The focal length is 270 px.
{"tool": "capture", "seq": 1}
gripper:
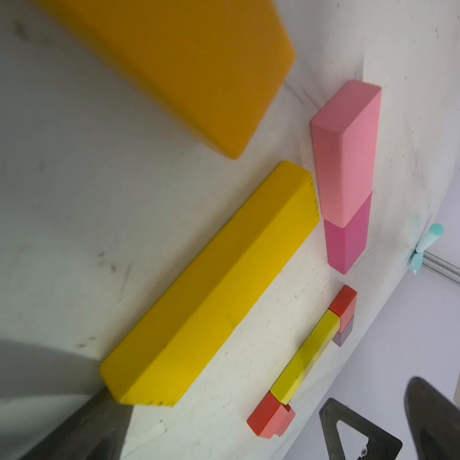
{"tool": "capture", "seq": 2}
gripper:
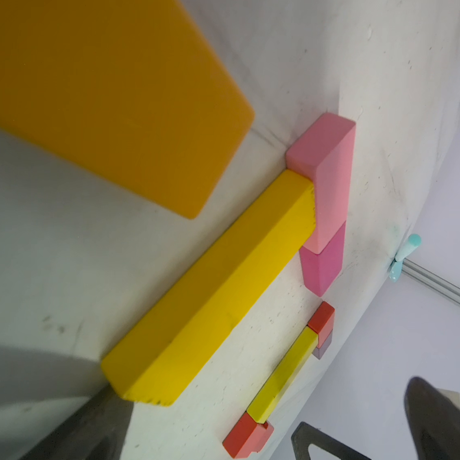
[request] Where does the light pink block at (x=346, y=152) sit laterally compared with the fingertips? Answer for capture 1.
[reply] About 3.0 centimeters right, I think.
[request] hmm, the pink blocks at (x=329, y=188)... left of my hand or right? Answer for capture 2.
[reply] Right for the pink blocks at (x=329, y=188).
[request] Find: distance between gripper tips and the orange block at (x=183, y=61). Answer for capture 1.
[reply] 9.4 centimeters, roughly.
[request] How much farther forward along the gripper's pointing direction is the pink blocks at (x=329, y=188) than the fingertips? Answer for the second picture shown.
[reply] 5.2 centimeters forward.
